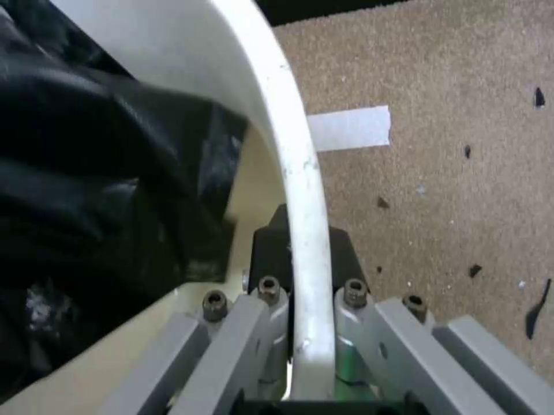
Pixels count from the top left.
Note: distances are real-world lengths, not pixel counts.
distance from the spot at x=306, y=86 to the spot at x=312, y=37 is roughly 75 millimeters
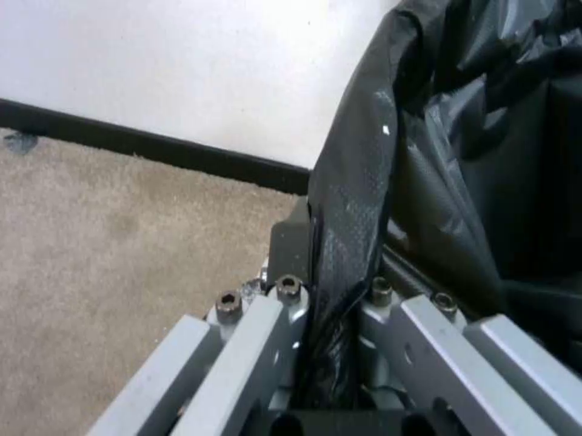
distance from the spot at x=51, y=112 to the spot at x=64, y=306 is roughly 337 millimeters
